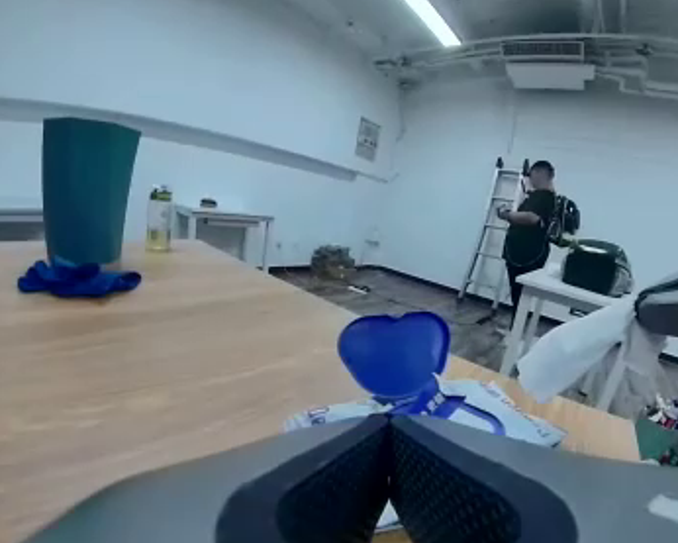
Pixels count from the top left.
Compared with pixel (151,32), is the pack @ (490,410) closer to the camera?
Yes
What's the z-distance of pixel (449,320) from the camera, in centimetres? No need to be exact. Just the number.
272
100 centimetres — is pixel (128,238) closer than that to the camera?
No
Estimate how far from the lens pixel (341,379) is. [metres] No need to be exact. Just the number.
0.31
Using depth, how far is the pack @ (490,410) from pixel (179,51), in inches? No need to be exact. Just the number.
126
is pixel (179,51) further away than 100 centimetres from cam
Yes
